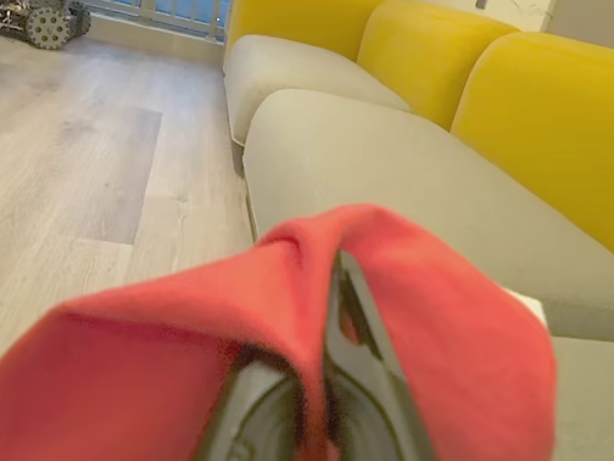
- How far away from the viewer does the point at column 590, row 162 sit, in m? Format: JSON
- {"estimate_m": 1.2}
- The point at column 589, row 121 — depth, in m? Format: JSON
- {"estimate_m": 1.2}
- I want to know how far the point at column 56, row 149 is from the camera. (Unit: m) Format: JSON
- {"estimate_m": 1.8}
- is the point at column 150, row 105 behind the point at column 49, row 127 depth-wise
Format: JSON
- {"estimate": true}
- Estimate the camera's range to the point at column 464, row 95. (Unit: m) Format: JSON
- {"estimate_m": 1.8}
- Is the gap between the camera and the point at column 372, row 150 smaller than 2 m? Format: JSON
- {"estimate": true}
